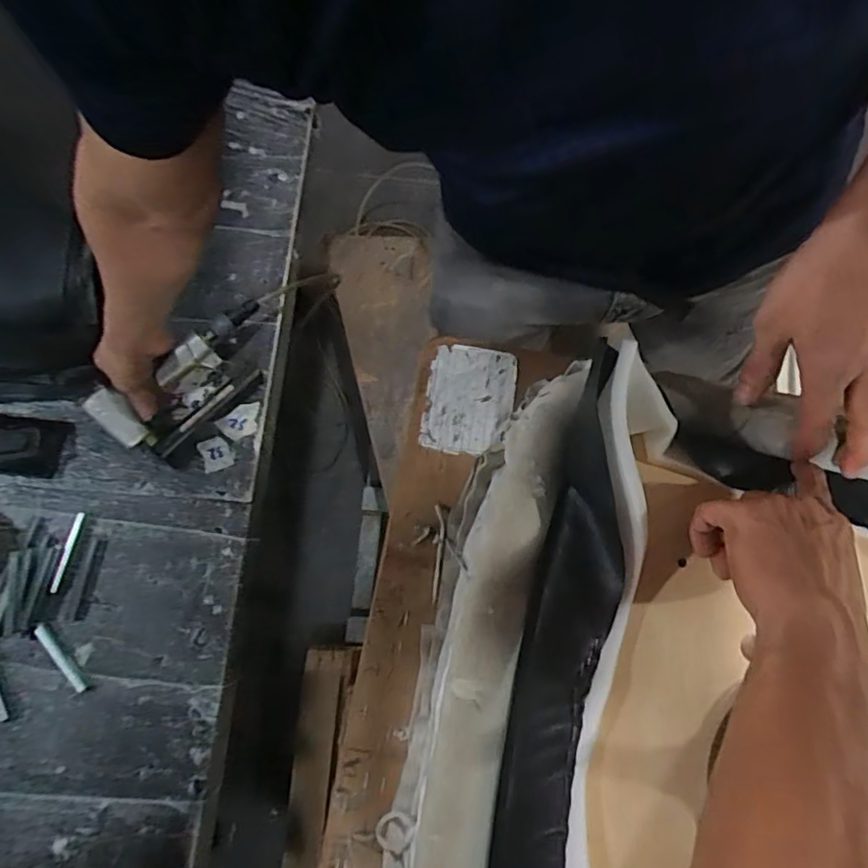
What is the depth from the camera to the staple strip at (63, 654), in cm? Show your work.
Edge pixels: (37, 624), (86, 691)
Physical span parallel to the image plane ≈ 10.3 cm
Span in the image = √((86 - 37)² + (691 - 624)²) = 83 px
Focal length ≈ 560 px
Depth = focal length · physical span / span in the image = 560 · 10.3 / 83 = 69.5 cm
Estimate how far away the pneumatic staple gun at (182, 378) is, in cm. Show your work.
Edge pixels: (82, 408), (261, 302)
Physical span parallel to the image plane ≈ 27.4 cm
Span in the image = √((261 - 82)² + (408 - 302)²) = 208 px
Depth = focal length · physical span / span in the image = 560 · 27.4 / 208 = 73.8 cm
